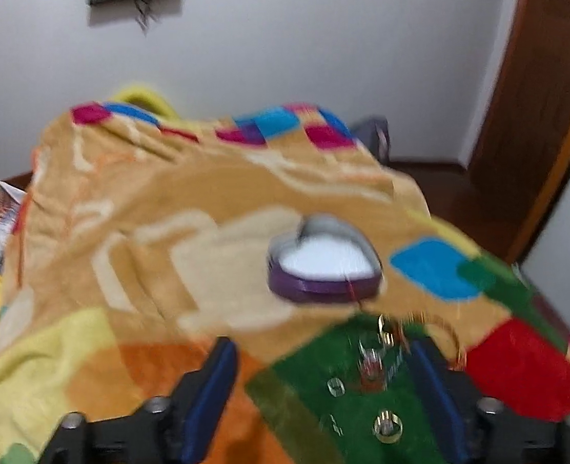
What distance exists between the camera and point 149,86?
121.5cm

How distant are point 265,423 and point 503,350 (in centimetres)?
20.8

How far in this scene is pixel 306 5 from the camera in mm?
1178

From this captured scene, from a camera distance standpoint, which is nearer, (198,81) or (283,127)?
(283,127)

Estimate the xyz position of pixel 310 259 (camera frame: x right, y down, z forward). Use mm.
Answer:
(24, 26, 294)

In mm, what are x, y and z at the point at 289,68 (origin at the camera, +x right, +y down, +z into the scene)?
(0, -780, 1363)

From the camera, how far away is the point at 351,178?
58.4 cm

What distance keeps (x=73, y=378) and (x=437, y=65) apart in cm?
202.4

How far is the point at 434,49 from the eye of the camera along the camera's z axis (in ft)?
4.77

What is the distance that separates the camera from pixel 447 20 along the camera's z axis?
4.389ft

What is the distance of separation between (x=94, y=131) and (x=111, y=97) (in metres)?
0.86

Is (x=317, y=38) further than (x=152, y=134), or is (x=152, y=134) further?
(x=317, y=38)

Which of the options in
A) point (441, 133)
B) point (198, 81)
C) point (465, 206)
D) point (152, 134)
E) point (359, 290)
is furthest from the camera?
point (441, 133)

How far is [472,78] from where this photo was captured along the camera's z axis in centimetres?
163.2

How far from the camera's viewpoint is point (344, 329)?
0.781 ft

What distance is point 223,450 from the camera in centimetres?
13.5

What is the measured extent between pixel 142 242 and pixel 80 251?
84mm

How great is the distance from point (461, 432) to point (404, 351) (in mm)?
175

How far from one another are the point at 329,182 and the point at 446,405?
0.41m

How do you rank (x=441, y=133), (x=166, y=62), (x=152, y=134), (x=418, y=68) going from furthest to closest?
1. (x=441, y=133)
2. (x=418, y=68)
3. (x=166, y=62)
4. (x=152, y=134)

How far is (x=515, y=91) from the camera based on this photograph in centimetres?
143.9

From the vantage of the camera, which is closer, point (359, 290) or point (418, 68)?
point (359, 290)

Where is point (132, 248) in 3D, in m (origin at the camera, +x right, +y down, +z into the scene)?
(-0.156, 0.014, 0.296)
